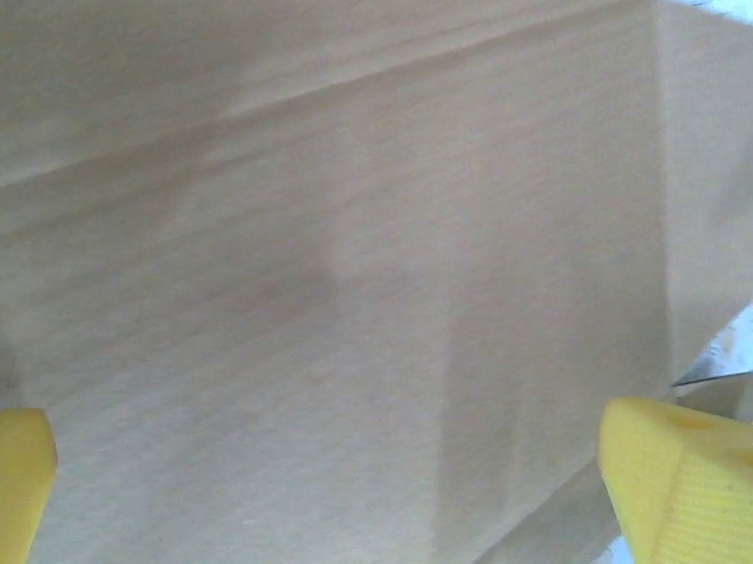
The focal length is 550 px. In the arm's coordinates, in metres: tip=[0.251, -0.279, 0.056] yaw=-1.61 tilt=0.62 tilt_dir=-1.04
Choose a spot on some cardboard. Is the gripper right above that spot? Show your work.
Cardboard: at (293, 191)
Spot straight below the gripper: (233, 359)
Offset right in the image ≈ 0.016 m
Offset up in the image ≈ 0.039 m
Image right, in the arm's axes = (cos(yaw), sin(yaw)) = (cos(-1.61), sin(-1.61)) = (-0.039, -0.999)
Image up, in the arm's axes = (-sin(yaw), cos(yaw)) = (0.999, -0.039)
Move = offset right × image right + offset up × image up = 0.016 × (-0.039, -0.999) + 0.039 × (0.999, -0.039) = (0.038, -0.018) m
New position = tip + move = (0.251, -0.279) + (0.038, -0.018) = (0.289, -0.297) m
Distance to move = √(0.038² + (-0.018)²) = 0.042 m
Lined up (within 0.02 m)? 0.042 ≥ 0.02, so no
